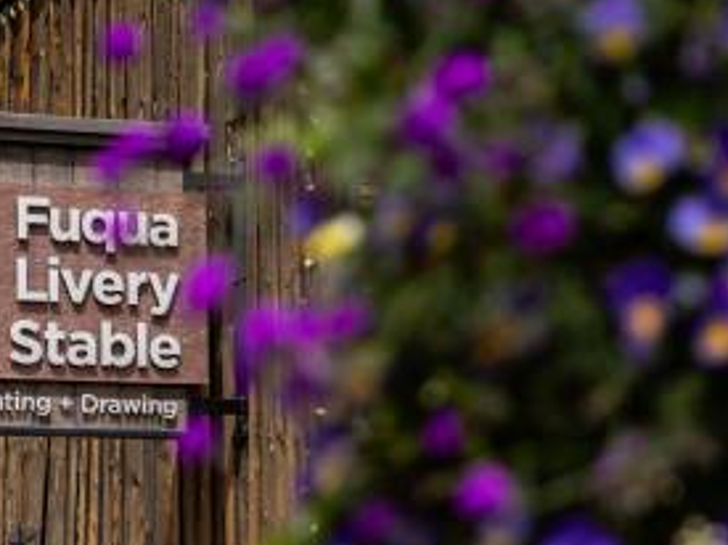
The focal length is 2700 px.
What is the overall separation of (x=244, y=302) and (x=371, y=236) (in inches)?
360

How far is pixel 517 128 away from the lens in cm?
291

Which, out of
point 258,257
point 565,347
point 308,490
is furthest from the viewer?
point 258,257

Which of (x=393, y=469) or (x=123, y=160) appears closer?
(x=393, y=469)

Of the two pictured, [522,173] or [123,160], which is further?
[123,160]

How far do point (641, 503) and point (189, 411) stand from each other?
8.93 m

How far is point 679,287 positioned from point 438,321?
260 mm

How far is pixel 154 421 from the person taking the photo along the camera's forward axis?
11.6 metres

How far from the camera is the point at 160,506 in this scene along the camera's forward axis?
12851 mm

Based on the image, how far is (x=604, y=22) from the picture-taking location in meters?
2.87

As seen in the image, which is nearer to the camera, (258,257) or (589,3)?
(589,3)

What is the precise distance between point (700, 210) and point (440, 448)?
0.39 metres

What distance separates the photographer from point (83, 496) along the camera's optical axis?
13717 mm

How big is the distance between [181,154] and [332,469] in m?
0.96

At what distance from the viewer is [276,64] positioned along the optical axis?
3.27 m

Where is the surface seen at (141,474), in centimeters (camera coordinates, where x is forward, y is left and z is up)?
(1309, 108, -99)

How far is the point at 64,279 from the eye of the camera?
11628mm

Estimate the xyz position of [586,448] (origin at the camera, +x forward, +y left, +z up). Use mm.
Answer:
(2944, -241, -191)

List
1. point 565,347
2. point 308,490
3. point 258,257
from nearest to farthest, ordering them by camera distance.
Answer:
point 565,347
point 308,490
point 258,257

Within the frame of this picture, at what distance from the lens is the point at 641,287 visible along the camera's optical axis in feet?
9.39

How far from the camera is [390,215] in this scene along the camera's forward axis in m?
2.93

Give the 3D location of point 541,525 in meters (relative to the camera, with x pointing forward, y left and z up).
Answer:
(2.95, -0.19, -0.28)

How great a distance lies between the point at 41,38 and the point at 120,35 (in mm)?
11220
